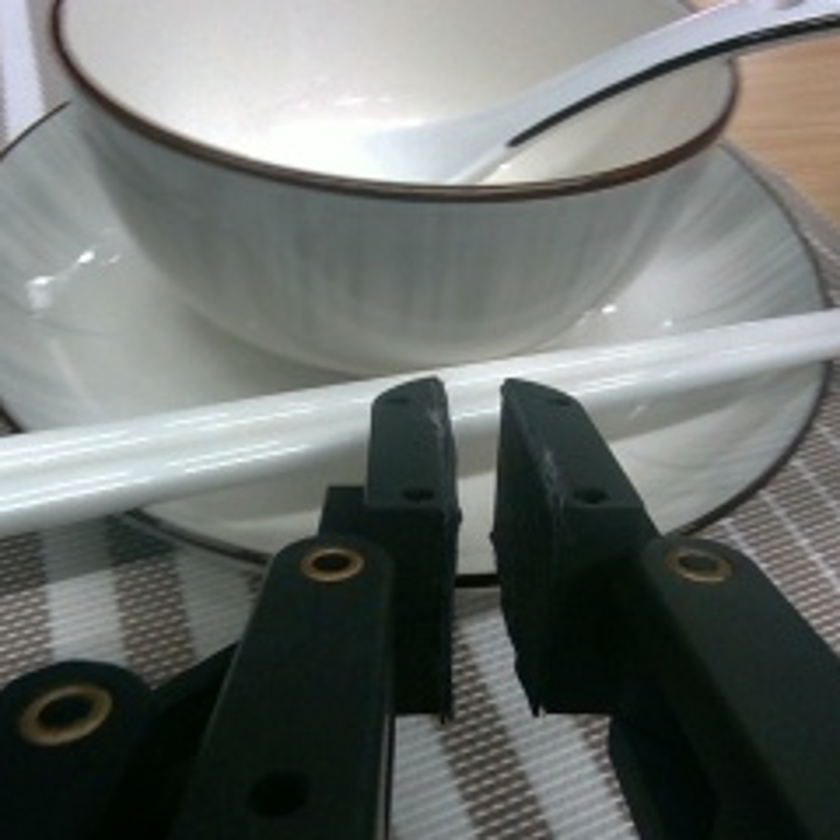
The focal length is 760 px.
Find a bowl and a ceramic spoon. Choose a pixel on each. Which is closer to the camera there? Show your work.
Bowl: pixel (376, 274), depth ≈ 10.5 cm
Ceramic spoon: pixel (453, 148), depth ≈ 15.2 cm
Comparison: 10.5 < 15.2
Closer to the camera: bowl
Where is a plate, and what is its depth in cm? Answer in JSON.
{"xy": [85, 348], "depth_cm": 15.8}
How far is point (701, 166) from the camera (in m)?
0.116
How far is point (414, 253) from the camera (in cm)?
10.2
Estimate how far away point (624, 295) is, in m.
0.188
